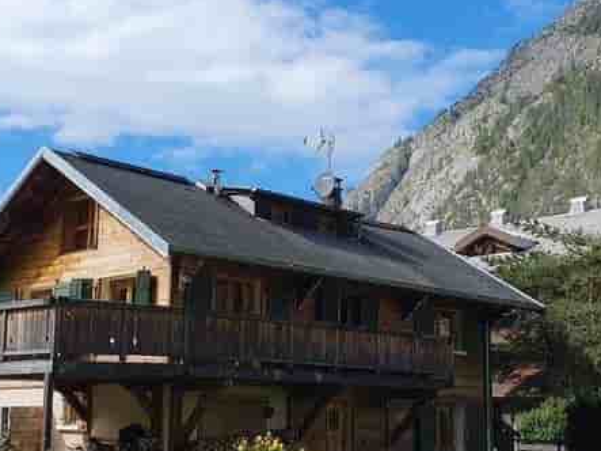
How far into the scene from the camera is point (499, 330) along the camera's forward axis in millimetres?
38048

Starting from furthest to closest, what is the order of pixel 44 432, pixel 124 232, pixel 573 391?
pixel 573 391 > pixel 124 232 > pixel 44 432

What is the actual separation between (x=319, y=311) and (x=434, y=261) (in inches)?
293

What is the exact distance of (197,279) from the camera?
25497 millimetres

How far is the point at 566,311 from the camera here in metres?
36.1

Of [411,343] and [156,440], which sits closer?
[156,440]

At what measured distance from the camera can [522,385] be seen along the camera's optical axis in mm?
38059

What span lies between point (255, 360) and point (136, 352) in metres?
3.45

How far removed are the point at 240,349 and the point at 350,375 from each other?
12.9 feet

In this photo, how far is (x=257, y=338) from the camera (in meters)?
24.7

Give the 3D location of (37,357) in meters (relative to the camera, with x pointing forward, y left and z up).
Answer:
(21.75, 5.28, -2.65)

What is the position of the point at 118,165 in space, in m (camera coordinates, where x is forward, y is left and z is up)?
(28.62, 4.80, 1.59)

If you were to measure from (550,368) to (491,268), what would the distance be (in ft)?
21.0

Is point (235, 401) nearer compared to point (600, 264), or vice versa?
point (235, 401)

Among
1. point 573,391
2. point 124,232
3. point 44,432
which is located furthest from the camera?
point 573,391

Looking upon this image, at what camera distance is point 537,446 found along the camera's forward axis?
144 feet

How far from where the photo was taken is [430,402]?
33.0 metres

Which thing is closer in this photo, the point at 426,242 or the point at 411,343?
the point at 411,343

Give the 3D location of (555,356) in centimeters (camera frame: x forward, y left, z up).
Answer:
(3624, -858, -441)

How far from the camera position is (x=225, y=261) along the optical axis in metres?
25.6

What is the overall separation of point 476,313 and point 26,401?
46.8 ft

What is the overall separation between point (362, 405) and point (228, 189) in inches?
284

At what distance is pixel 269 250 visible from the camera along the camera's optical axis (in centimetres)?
2645
